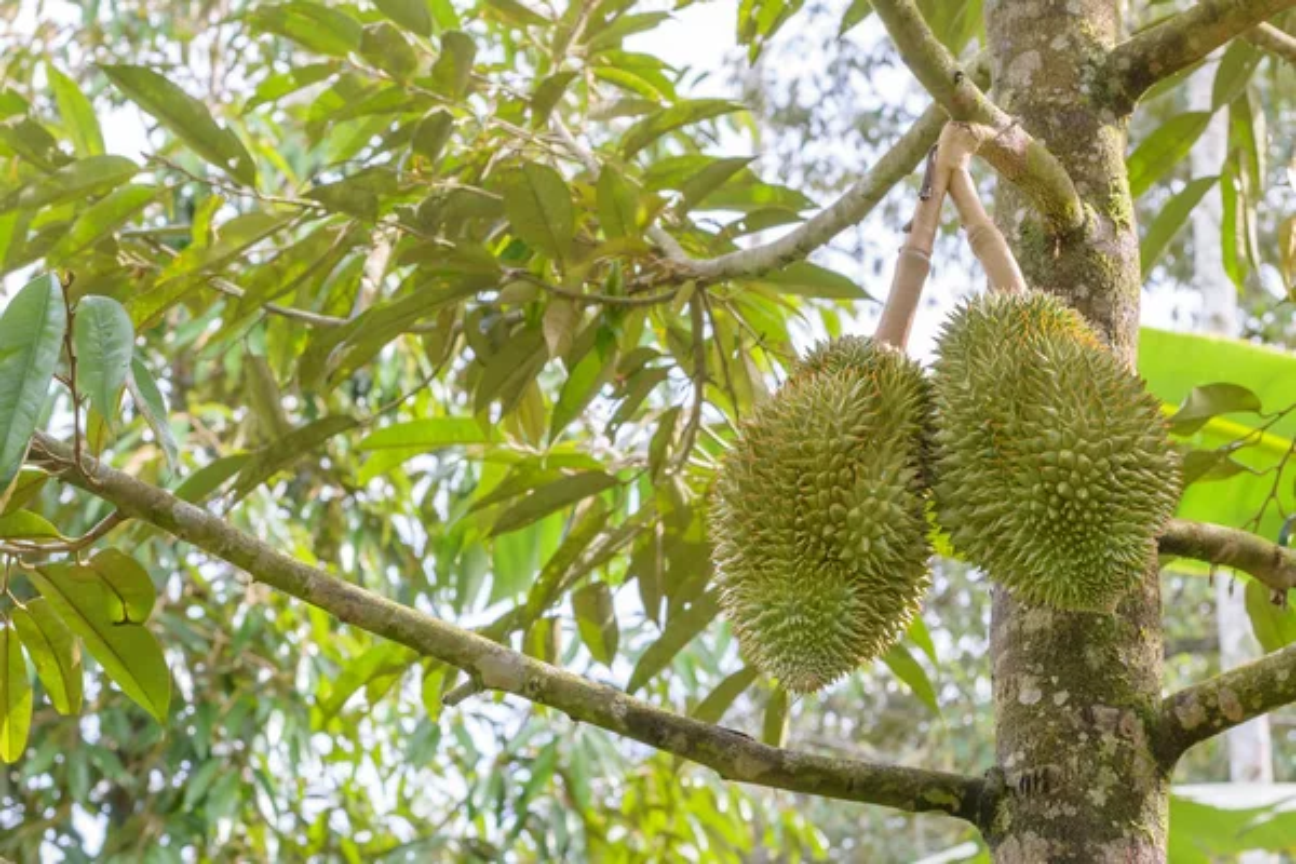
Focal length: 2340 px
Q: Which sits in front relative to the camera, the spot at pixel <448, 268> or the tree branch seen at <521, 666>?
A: the tree branch seen at <521, 666>
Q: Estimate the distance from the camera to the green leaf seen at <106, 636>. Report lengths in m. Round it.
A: about 1.7 metres
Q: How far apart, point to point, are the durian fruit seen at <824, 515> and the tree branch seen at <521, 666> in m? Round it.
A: about 0.2 metres
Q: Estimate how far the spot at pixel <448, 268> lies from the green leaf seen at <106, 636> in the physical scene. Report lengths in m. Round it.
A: about 0.5 metres
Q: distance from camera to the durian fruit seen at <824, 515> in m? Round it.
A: about 1.6 metres
